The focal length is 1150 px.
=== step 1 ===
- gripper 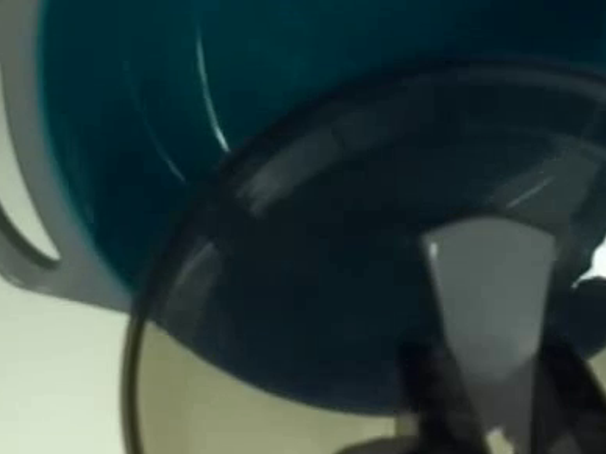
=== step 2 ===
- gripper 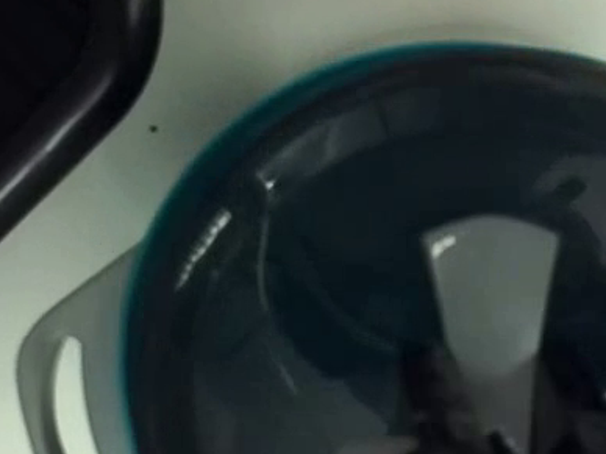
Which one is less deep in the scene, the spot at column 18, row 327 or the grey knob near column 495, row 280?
the grey knob near column 495, row 280
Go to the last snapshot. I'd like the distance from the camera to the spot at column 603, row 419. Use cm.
14.2 cm
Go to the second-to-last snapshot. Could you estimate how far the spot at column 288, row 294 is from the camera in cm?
18.1 cm
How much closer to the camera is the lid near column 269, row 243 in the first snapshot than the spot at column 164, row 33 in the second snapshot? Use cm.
7.7 cm
